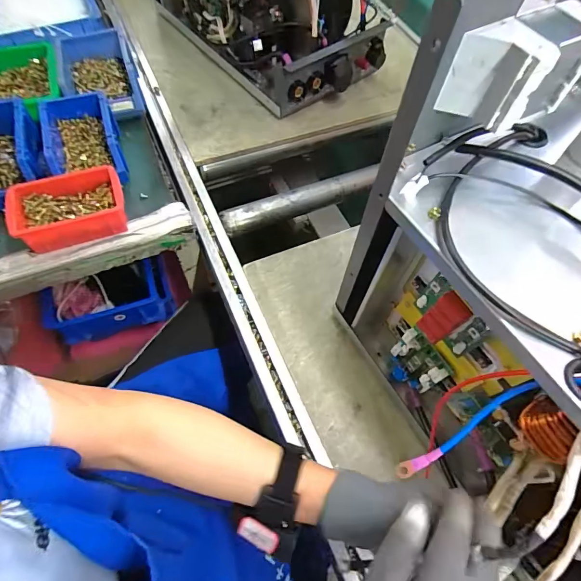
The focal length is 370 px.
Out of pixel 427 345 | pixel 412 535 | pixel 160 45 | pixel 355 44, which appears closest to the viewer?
pixel 412 535

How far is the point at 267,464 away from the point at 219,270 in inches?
12.40

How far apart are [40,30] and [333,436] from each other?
2.776ft

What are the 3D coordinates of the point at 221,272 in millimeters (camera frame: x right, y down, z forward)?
(-105, -27, 566)

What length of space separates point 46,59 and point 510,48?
2.528 ft

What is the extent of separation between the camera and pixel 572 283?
309 millimetres

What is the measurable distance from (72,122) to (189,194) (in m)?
0.223

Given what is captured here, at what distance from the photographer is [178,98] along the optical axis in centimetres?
75.3

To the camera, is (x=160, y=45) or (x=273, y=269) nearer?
(x=273, y=269)

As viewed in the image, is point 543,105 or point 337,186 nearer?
point 543,105

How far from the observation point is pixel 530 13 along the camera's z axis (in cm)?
24.0

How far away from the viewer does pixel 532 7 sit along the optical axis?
23.9 centimetres

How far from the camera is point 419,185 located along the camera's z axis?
28.8 cm

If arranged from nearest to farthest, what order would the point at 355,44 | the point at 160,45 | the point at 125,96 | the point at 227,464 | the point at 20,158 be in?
the point at 227,464 → the point at 20,158 → the point at 125,96 → the point at 355,44 → the point at 160,45

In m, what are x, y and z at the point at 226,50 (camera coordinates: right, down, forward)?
(-0.134, -0.500, 0.770)

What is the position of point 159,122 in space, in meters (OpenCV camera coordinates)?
(-0.256, -0.328, 0.723)

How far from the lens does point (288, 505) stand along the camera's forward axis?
1.071ft

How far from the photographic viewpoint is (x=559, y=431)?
28.1 cm

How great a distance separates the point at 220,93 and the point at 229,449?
0.727m

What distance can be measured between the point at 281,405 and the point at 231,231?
0.318 meters

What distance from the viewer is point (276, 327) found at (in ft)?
1.733

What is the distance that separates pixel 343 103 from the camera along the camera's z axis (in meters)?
0.787
